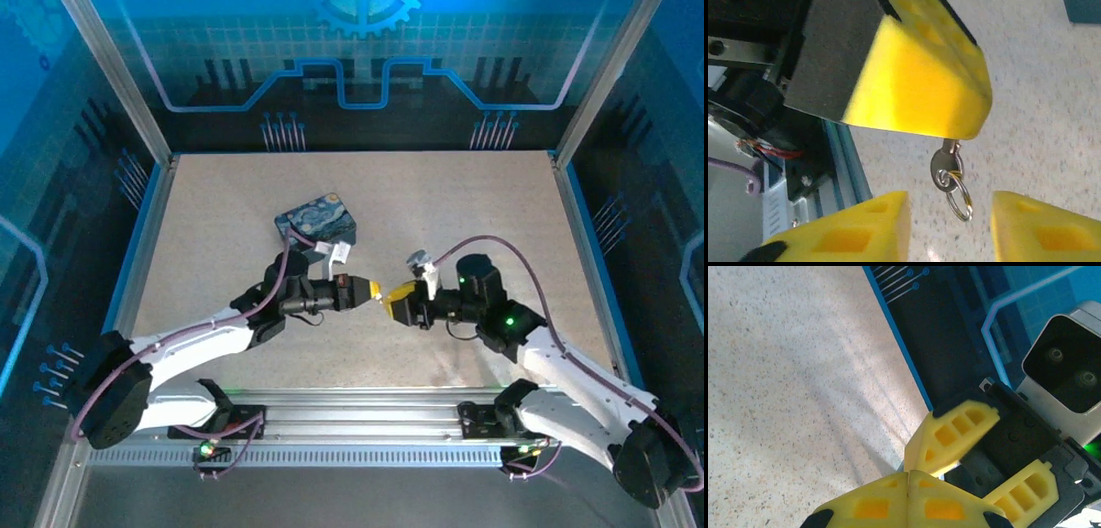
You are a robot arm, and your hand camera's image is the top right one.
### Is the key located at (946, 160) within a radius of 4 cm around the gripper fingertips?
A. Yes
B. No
A

